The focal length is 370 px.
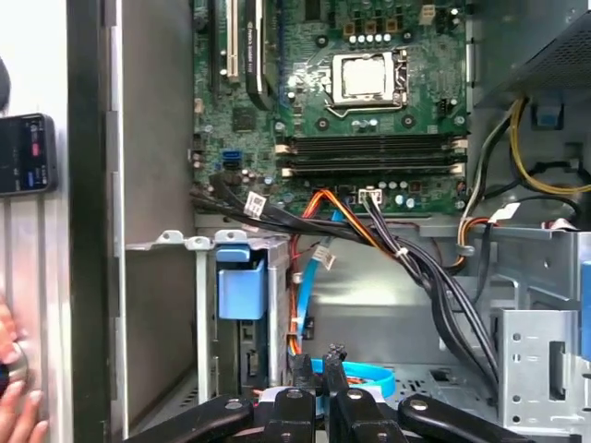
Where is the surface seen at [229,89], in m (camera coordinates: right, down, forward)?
(-0.061, -0.125, 0.335)

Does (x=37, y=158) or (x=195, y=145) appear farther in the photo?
(x=37, y=158)

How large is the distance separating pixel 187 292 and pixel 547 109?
1.185 feet

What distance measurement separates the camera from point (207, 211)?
1.139ft

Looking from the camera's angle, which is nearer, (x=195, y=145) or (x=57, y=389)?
(x=195, y=145)

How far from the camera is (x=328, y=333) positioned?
34.8 centimetres

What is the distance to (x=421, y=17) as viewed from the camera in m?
0.314

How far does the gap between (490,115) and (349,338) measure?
0.788ft

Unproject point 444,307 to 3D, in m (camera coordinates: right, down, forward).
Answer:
(0.095, 0.052, 0.231)

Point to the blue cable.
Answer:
(355,375)

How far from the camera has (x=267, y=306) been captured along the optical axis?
207mm

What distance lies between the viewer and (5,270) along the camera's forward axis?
0.387 m

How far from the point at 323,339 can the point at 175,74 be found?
0.274 m

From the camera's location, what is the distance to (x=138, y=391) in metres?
0.233

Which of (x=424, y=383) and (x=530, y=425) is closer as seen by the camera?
(x=530, y=425)

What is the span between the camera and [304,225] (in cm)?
26.8

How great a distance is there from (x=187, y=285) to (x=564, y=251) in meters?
0.285

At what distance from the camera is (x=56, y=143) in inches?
14.76
